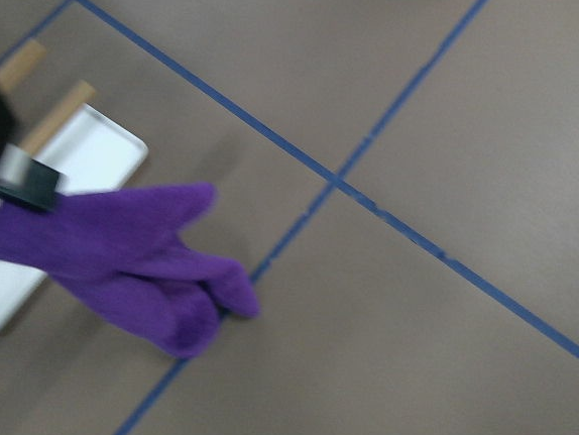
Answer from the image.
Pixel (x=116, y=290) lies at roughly 33 cm from the camera.
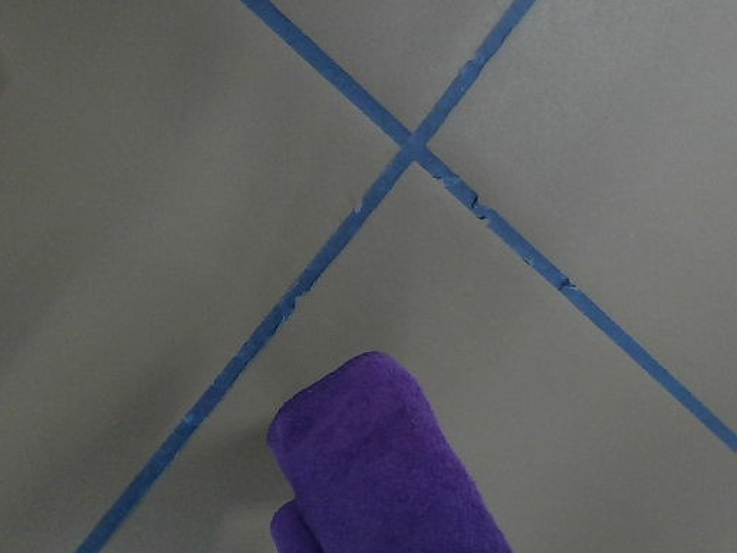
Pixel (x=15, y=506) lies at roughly 33 cm from the camera.
